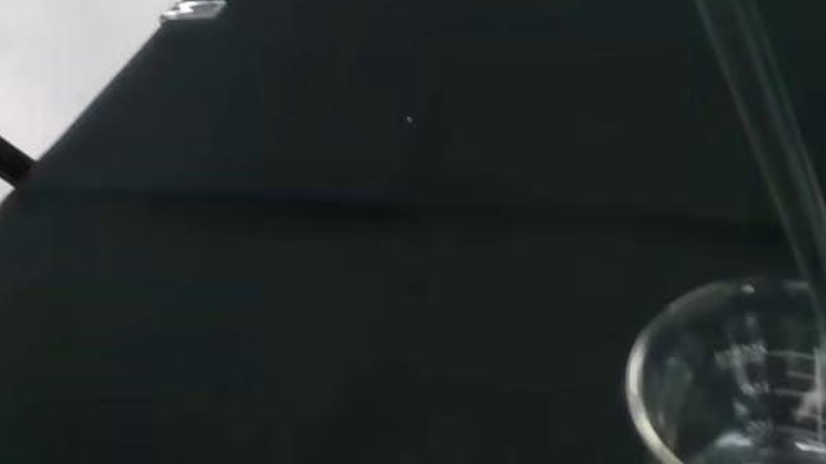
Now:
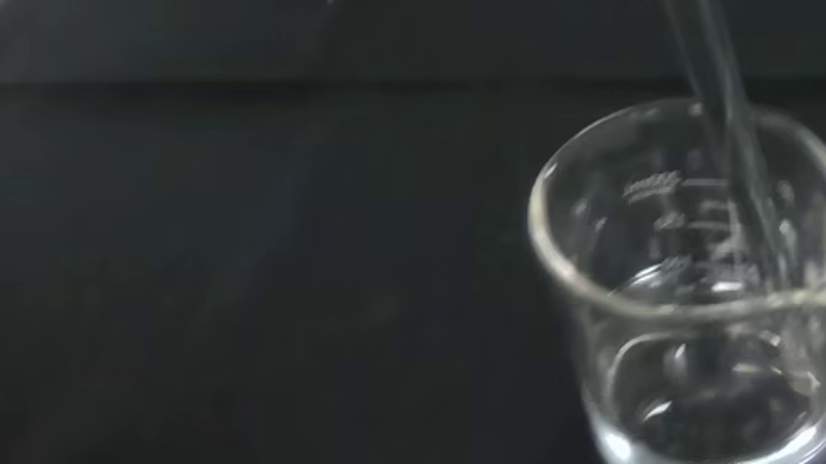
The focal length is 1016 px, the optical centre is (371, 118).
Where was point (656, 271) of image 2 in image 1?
[739, 433]
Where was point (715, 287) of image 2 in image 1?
[797, 448]
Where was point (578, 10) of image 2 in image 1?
[651, 147]
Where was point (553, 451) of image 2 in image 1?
out of view
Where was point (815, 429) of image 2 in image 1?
out of view
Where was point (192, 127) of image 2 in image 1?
[274, 245]
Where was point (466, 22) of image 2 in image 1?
[541, 152]
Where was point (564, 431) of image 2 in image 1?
out of view
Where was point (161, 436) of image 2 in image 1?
out of view
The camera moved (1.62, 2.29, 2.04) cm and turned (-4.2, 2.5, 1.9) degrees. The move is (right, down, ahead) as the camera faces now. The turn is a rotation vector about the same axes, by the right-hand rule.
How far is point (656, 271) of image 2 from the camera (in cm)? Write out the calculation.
Same point in image 1: (739, 433)
Lens distortion: small
Without the rotation = (739, 433) rotated by (4.2, -2.5, -1.9) degrees = (692, 338)
Parallax in y = 338 - 271 = 67 px
Pixels from centre = 338 - 118 = 220 px
Depth = (focal length × move down - pixels from centre × move ahead) / parallax = (1016 × 2.29 - 220 × 2.04) / 67 = (2326.64 - 448.8) / 67 = 1877.84 / 67 = 28.0 cm
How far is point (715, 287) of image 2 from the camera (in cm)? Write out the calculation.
Same point in image 1: (797, 448)
Lens distortion: small
Without the rotation = (797, 448) rotated by (4.2, -2.5, -1.9) degrees = (747, 350)
Parallax in y = 350 - 287 = 63 px
Pixels from centre = 350 - 118 = 232 px
Depth = (focal length × move down - pixels from centre × move ahead) / parallax = (1016 × 2.29 - 232 × 2.04) / 63 = (2326.64 - 473.28) / 63 = 1853.36 / 63 = 29.4 cm
